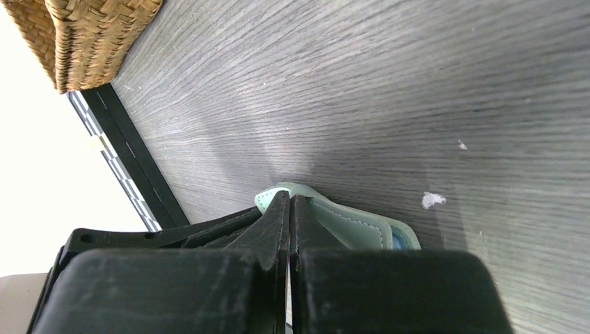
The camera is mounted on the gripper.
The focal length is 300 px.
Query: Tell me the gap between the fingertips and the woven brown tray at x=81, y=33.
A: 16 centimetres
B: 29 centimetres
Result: A
